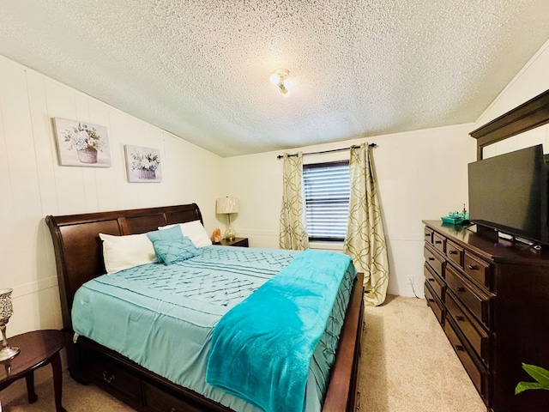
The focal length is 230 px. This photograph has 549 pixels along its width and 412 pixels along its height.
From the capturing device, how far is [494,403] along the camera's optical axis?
1343 millimetres

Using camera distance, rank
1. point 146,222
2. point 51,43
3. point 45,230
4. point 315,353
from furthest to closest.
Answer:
1. point 146,222
2. point 45,230
3. point 51,43
4. point 315,353

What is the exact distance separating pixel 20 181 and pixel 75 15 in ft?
4.51

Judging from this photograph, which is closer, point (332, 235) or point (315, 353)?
point (315, 353)

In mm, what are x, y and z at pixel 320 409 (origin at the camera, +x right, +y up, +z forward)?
(188, -836, 930)

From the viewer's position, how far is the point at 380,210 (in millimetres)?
3084

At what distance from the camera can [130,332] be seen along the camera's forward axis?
4.86 feet

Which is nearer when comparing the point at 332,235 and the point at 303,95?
the point at 303,95

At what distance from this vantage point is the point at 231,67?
75.0 inches

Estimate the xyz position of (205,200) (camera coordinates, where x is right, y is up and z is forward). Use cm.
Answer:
(-116, 9, 382)

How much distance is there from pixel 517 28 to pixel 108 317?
3.29 metres

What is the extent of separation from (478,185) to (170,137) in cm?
357

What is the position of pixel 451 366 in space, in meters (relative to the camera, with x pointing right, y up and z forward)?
(1.44, -1.30, 1.84)

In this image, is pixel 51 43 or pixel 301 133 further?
pixel 301 133

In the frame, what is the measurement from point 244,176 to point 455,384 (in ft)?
11.6

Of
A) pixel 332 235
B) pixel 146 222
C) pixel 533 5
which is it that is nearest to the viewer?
pixel 533 5

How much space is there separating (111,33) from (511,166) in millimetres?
2898

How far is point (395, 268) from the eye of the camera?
3070mm

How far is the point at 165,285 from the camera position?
1.74 meters

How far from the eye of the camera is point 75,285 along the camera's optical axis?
2.01m

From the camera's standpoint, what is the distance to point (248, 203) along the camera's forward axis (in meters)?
4.04

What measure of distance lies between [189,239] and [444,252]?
2656mm

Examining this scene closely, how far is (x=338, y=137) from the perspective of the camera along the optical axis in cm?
317
